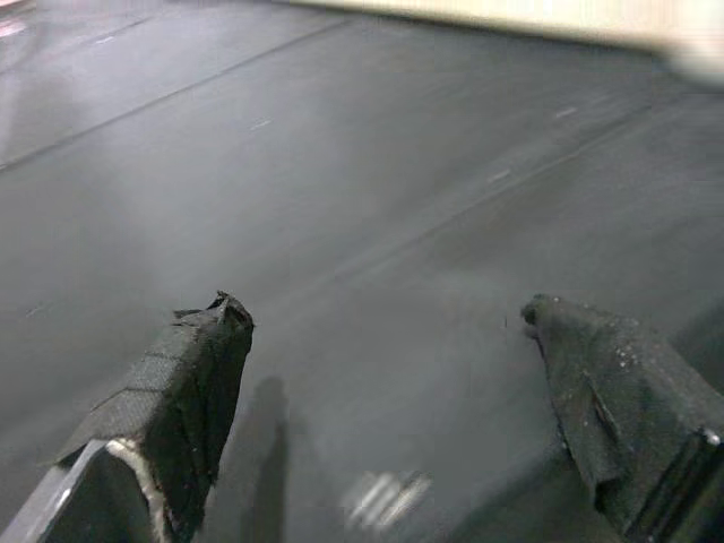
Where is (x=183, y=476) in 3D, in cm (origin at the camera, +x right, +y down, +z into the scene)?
(-2.8, 3.1, 7.0)

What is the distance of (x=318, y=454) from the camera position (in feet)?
0.363

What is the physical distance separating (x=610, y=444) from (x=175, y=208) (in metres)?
0.184

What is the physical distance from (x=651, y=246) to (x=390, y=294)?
0.076 meters

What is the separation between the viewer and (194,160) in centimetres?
22.9

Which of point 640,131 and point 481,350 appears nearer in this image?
point 481,350

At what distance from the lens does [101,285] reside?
6.80 inches

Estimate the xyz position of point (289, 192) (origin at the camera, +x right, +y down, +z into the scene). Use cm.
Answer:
(-3.2, -3.3, 19.1)

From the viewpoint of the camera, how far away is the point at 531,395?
10.8cm

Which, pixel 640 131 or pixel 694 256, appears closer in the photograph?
pixel 694 256

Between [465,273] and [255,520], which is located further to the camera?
[465,273]

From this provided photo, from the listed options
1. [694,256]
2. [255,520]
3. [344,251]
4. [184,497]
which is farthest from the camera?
[344,251]

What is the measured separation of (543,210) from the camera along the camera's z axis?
154 mm

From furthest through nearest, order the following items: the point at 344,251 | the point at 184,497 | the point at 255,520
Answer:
the point at 344,251, the point at 255,520, the point at 184,497

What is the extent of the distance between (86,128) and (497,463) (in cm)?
30.1

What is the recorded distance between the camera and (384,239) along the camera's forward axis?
6.28 inches

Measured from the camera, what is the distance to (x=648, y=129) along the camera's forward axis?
0.561 feet

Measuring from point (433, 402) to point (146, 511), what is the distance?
0.222ft

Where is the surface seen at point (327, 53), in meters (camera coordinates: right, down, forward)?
(-0.024, -0.134, 0.282)

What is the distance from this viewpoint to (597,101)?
0.190m

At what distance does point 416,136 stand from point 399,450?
0.454 feet

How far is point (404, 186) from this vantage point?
17.9 cm

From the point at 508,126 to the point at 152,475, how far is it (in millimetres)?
179
